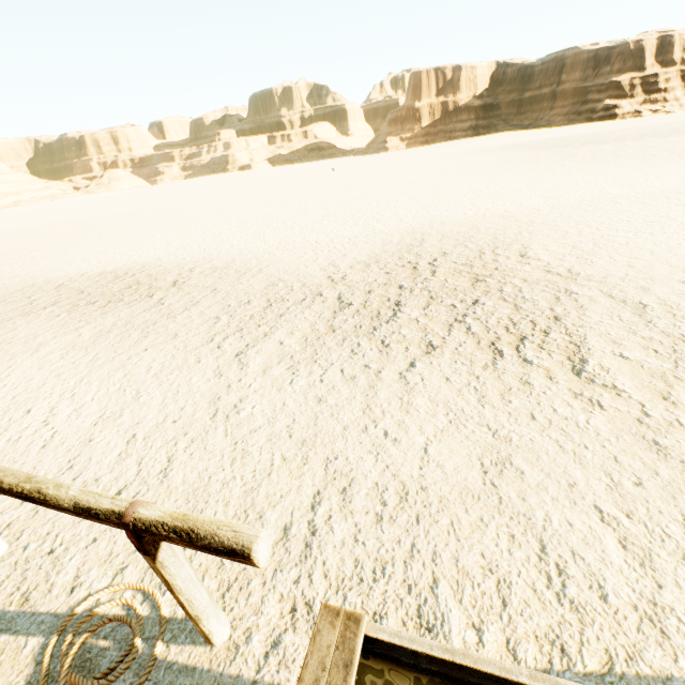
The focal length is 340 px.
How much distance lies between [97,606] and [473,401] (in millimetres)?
2949

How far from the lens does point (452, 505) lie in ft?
7.27

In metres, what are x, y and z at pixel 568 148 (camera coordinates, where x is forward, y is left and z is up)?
(26.25, -17.35, 14.89)

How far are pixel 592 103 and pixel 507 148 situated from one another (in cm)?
4787

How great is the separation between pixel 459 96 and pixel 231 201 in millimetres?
75223

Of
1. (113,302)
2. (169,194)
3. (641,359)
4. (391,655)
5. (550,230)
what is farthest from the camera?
(169,194)

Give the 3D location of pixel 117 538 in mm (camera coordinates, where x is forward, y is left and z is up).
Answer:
(2316, 1524, -1328)

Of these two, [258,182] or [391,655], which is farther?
[258,182]

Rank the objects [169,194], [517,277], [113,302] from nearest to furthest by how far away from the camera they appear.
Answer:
[517,277] < [113,302] < [169,194]

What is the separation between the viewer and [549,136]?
49.2m

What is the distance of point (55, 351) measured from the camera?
5180 mm

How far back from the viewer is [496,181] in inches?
602

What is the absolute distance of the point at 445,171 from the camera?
73.5ft

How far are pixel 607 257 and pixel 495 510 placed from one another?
17.9 feet

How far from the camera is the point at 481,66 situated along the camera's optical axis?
243 ft

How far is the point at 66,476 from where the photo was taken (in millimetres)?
2879

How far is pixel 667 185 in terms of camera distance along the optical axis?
988 cm

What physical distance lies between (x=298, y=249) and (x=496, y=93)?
94.2 m

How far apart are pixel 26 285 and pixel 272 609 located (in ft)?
37.8

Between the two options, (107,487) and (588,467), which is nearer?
(588,467)

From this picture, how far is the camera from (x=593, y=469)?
2.31 m

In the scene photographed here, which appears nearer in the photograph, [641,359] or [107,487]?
[107,487]

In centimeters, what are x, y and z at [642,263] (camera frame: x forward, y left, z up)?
(521, -457, 120)
